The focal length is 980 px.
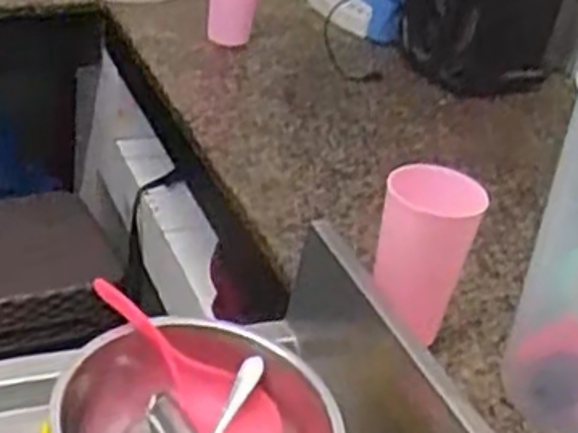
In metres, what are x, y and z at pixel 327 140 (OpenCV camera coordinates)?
(0.047, -0.092, 1.192)

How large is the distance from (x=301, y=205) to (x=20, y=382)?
0.387 m

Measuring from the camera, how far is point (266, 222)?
1020 mm

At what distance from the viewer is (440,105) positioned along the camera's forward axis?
4.379ft

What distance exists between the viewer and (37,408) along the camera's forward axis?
0.747m

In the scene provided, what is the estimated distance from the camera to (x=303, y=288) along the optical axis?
2.862 ft

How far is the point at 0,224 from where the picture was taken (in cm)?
162.6

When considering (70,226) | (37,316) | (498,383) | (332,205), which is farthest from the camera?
(70,226)

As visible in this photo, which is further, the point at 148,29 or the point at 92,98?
the point at 92,98

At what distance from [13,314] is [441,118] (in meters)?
0.653

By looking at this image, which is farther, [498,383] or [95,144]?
[95,144]

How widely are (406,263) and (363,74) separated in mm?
650

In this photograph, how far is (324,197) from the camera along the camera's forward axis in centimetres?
106.8

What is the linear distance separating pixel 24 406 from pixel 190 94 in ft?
1.961

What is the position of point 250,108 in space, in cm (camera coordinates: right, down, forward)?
(-4.9, -13.7, 123.4)

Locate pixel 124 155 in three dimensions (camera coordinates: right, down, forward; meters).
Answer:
(-0.272, -0.101, 1.600)

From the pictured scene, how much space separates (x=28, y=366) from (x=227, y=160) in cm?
41.5

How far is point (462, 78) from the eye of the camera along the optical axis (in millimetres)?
1371

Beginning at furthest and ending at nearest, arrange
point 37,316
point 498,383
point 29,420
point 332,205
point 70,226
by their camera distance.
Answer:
1. point 70,226
2. point 37,316
3. point 332,205
4. point 498,383
5. point 29,420

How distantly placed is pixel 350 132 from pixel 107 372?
56.4 cm

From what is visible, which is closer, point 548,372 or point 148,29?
point 548,372

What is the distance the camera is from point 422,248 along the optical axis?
0.811 m

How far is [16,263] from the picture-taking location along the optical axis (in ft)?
5.530
